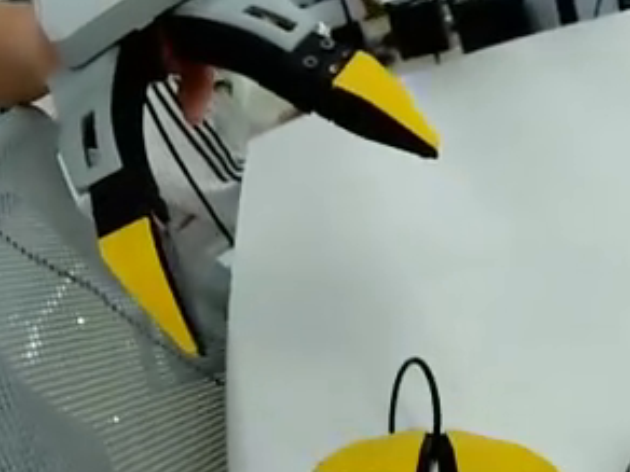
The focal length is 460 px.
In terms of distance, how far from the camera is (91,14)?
14.4cm

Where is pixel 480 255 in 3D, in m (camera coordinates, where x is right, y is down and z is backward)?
(0.084, 0.011, -0.223)

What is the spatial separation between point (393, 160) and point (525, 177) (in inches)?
4.57

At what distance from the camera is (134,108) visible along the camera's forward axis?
176 millimetres

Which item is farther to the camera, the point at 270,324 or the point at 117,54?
the point at 270,324

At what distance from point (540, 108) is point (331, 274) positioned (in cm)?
23.0

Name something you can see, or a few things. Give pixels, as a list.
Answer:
- ring (415,389)

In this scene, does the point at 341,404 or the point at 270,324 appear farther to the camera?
the point at 270,324

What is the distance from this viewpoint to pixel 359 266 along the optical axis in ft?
0.846

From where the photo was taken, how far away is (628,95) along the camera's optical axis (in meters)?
0.299

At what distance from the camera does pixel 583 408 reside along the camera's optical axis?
133mm

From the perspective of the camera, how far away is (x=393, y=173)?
337mm

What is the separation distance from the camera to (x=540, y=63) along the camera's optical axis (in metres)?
0.428

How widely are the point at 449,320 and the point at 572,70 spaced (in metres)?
0.338

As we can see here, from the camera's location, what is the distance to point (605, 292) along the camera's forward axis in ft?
0.549

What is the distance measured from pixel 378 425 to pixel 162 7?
18.9 cm

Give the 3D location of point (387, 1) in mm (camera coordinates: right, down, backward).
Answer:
(85, -319, -558)

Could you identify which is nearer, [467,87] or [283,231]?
[283,231]
